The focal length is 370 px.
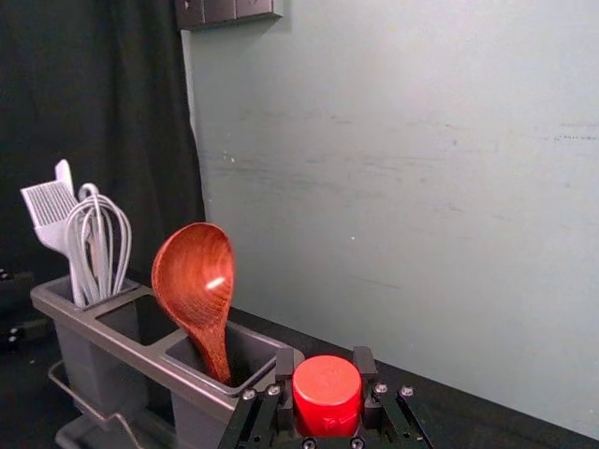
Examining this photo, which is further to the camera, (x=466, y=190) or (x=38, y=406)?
(x=466, y=190)

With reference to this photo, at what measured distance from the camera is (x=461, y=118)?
0.608 metres

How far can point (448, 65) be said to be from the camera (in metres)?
0.595

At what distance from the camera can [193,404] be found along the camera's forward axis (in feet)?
0.722

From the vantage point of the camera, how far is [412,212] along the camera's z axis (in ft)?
2.288

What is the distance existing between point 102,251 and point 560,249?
0.646 metres

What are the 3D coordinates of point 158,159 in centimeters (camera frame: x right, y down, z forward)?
(-34.3, -16.1, 89.9)

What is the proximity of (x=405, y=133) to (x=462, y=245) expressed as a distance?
0.748 feet

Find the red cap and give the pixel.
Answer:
[327,394]

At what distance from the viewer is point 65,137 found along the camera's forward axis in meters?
0.769

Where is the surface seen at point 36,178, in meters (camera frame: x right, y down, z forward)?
(-0.541, -0.097, 0.754)

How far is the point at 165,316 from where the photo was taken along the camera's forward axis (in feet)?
0.888

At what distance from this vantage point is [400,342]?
0.791m

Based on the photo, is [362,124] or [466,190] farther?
[362,124]

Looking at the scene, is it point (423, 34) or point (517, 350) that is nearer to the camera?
point (423, 34)

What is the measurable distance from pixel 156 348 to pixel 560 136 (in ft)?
2.000

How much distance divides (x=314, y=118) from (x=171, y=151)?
37.5 cm

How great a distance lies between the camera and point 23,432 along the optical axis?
1.149 feet
